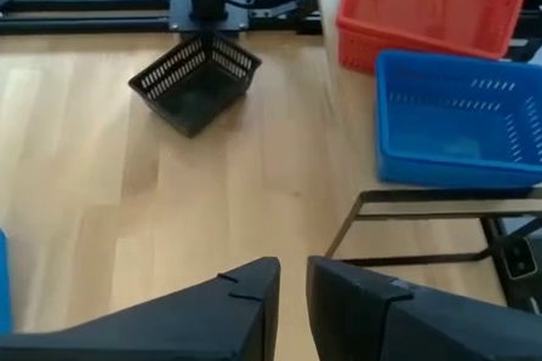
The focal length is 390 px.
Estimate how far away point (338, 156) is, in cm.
57.8
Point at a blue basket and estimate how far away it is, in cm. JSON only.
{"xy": [473, 132], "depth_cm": 39.8}
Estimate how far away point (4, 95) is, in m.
0.612
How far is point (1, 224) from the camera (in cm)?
50.6
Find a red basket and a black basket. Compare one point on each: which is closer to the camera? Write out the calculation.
Red basket: pixel (445, 19), depth ≈ 41.7 cm
Black basket: pixel (198, 78), depth ≈ 63.7 cm
Comparison: 41.7 < 63.7
Closer to the camera: red basket
